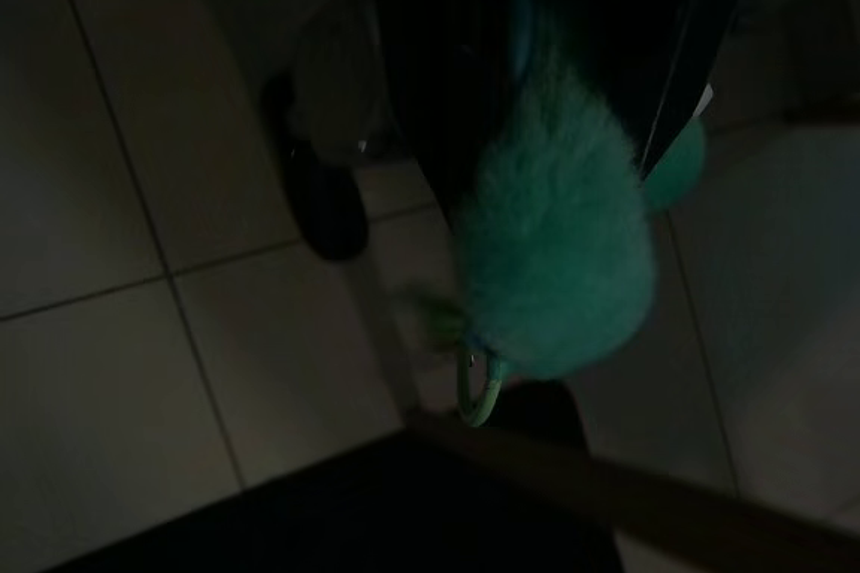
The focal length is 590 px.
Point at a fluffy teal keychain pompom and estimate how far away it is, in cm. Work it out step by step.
Location: (556, 255)
Opposite edges: (527, 87), (573, 370)
Span in the image = sqrt((573 - 527)^2 + (370 - 87)^2) = 287 px
True span: about 3.8 cm
Depth = focal length * true span / span in the image = 590 * 3.8 / 287 = 7.8 cm
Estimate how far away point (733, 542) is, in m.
0.316
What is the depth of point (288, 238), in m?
0.610
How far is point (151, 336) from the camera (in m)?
0.570
